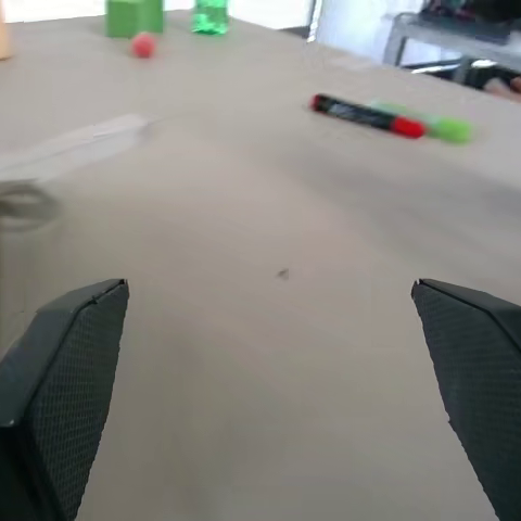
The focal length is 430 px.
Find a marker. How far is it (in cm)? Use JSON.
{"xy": [322, 103], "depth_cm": 48.2}
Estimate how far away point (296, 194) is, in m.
0.329
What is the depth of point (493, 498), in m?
0.072
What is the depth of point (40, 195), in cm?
28.3
